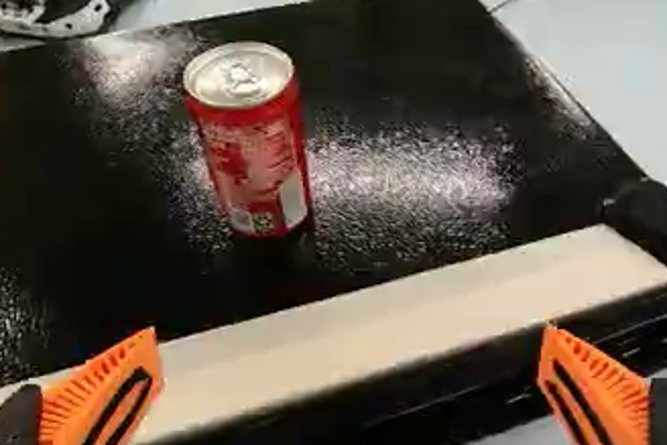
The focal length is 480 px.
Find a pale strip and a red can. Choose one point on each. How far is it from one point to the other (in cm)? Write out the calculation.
Pale strip: pixel (232, 372), depth ~ 24.9 cm
Red can: pixel (240, 84), depth ~ 24.0 cm
Offset across the image ~ 14.6 cm
Depth offset = 24.9 - 24.0 = 0.9 cm
Total distance = sqrt(offset across the image**2 + depth offset**2) = sqrt(14.6**2 + 0.9**2) = 14.6 cm
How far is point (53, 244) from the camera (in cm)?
30.1
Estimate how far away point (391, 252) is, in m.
0.30
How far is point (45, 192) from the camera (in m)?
0.33
